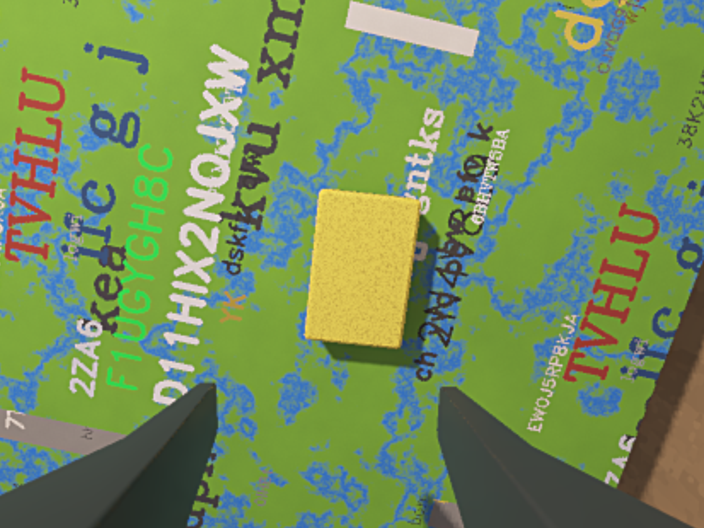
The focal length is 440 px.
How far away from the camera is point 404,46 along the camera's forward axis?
0.828 ft

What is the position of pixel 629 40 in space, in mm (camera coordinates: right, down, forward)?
(156, -127, 258)

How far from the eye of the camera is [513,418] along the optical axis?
0.30 meters

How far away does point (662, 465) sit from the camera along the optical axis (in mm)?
653

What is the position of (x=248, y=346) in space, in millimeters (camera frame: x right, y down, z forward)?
(-68, 53, 284)

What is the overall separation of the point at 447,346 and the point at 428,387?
3.0 centimetres

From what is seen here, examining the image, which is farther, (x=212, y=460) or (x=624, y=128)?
(x=212, y=460)

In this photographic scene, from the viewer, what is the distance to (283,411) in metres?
0.29

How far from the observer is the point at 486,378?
0.29 metres

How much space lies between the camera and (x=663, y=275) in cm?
28.6

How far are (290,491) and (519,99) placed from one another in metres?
0.29

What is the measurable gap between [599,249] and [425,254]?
10.6 cm

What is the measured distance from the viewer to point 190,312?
0.911ft

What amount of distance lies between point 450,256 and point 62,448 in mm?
290

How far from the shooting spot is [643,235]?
0.28 m
